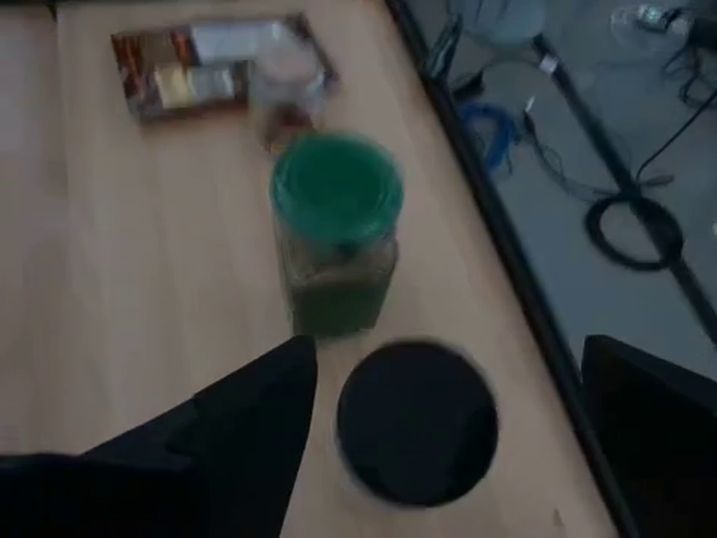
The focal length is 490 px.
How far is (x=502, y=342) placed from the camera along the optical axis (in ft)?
1.34

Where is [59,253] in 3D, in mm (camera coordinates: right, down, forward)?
(-240, -13, 416)

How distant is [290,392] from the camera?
0.288 feet

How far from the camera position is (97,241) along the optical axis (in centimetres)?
26.4

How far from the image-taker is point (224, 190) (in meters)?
0.28

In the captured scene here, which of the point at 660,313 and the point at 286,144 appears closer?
the point at 286,144

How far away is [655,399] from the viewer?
0.08m

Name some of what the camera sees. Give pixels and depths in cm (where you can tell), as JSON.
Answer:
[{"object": "dark-lidded jar", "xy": [417, 422]}, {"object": "tiny pale-capped jar", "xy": [290, 75], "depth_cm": 25.8}]

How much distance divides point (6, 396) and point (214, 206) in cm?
22.7

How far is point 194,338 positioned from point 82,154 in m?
0.13

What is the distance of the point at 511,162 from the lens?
1512 millimetres

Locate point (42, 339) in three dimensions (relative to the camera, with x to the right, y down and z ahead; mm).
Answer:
(-235, 53, 385)

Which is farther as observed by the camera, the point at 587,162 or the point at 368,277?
the point at 587,162

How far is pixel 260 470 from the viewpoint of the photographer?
7.6 cm

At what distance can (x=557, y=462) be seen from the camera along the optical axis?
0.24m

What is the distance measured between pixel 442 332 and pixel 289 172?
0.438ft

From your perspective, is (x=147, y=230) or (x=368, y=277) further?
(x=147, y=230)

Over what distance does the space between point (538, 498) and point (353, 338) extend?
0.394ft
